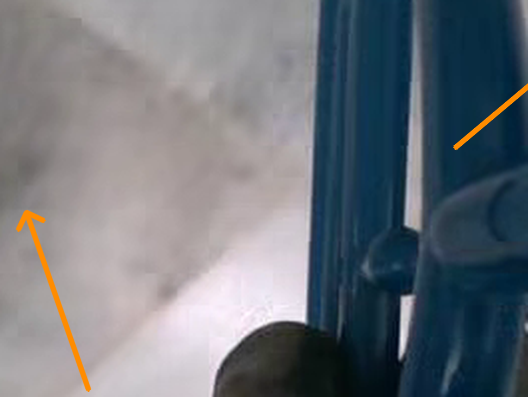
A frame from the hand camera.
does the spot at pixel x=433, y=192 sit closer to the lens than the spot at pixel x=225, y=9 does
Yep.
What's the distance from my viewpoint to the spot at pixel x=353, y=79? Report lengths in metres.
0.10 m.
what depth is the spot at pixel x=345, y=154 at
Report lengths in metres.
0.10 m.
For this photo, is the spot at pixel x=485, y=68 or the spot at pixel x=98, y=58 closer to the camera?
The spot at pixel x=485, y=68.
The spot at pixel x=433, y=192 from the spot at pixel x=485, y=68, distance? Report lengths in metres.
0.01 m.
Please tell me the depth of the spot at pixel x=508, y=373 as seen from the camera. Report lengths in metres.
0.06 m.
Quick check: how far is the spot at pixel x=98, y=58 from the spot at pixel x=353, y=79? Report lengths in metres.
0.54 m.
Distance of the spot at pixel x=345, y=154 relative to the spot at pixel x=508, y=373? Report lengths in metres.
0.04 m.
